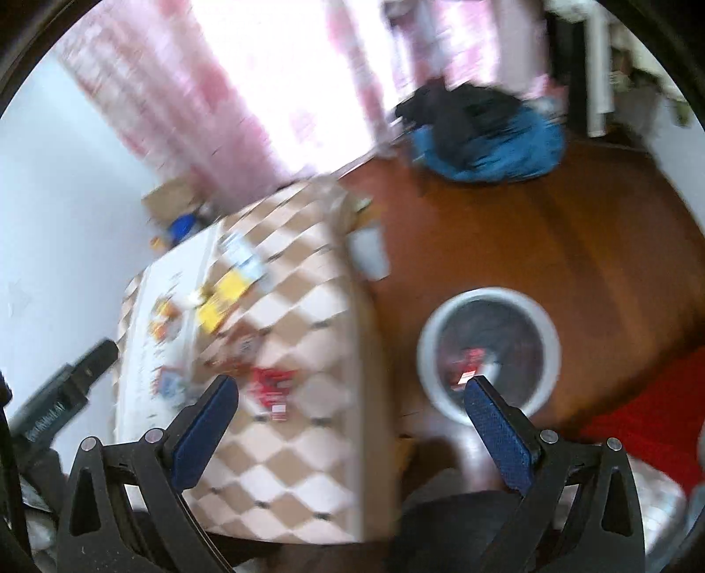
whats closer to the camera the point at 348,346 or the point at 157,322
(A) the point at 157,322
(B) the point at 348,346
(B) the point at 348,346
Give the depth of the point at 187,202 relative to the camera.
(A) 100.8cm
(B) 61.2cm
(A) 100.8cm
Judging from the image, how far is the point at 157,322 from the point at 236,368?
(A) 12.5cm
(B) 8.6cm
(C) 18.2cm
(C) 18.2cm
Estimate the real-world distance between the point at 484,284 and the point at 187,202.
(A) 492.4cm
(B) 122.1cm
(C) 989.1cm
(D) 245.2cm
(B) 122.1cm
Who's closer to the camera, the point at 236,368 or the point at 484,284?
(A) the point at 484,284
(B) the point at 236,368
(B) the point at 236,368
